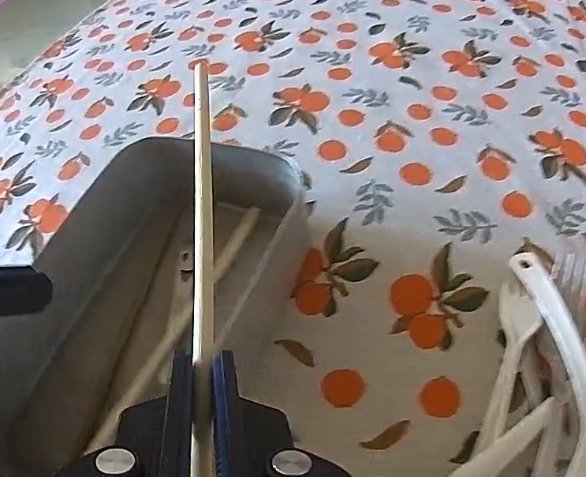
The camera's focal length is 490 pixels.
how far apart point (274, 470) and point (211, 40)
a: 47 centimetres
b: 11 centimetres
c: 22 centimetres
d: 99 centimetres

a: 47 centimetres

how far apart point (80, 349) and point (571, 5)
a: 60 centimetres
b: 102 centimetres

a: 60 centimetres

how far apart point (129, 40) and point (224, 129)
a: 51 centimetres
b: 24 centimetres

b: 24 centimetres

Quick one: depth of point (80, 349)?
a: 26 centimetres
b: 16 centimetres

a: 26 centimetres

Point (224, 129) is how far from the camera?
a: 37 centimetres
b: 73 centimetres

a: 37 centimetres

